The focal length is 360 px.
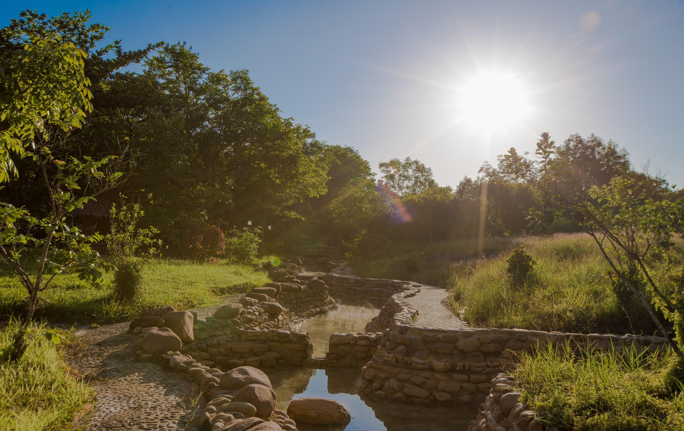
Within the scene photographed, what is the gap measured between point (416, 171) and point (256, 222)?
23.6 meters

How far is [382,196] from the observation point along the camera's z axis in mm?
28516

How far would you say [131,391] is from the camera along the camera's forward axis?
4.34 metres

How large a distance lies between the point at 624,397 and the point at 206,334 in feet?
21.8

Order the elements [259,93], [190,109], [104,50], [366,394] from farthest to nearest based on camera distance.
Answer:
1. [259,93]
2. [190,109]
3. [104,50]
4. [366,394]

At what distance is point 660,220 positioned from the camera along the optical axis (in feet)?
16.1

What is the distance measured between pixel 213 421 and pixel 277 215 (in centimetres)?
2917

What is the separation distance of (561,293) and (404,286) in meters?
6.56

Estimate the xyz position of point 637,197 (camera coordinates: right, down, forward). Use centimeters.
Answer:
(491, -30, 605)

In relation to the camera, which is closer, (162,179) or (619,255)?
(619,255)

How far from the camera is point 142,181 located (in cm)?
1653

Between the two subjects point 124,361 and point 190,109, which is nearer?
point 124,361

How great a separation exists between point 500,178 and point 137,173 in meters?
25.2

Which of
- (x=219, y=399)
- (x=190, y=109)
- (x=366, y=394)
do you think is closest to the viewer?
(x=219, y=399)

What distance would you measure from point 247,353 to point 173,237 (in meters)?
10.9

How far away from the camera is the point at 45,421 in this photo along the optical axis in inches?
124

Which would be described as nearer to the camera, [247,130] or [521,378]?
[521,378]

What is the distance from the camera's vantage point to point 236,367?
7.06 m

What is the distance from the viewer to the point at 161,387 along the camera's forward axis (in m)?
4.55

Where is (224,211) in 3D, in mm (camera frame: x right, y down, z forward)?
(-8173, -301, 25375)

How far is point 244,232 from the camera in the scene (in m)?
22.4

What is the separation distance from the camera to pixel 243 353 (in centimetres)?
744

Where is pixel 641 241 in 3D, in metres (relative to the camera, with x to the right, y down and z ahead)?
(8.02, 0.71, 9.74)
